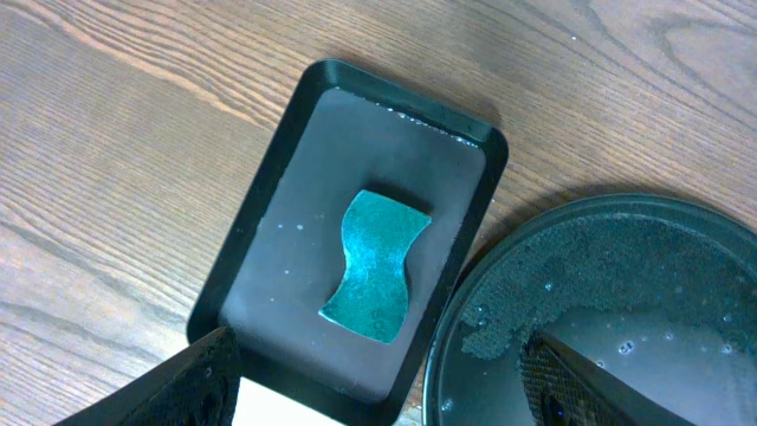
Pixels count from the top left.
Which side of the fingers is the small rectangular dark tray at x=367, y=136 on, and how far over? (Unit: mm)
13 mm left
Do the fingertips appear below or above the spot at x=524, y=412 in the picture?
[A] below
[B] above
[B]
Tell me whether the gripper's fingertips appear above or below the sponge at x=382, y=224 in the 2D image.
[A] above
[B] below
[B]
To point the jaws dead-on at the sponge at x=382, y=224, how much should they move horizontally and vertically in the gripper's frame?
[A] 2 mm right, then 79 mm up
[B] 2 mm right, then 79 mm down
[B]
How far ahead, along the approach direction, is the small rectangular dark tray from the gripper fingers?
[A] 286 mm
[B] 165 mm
[A]
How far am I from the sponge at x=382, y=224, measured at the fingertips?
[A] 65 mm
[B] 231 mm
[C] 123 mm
[B]
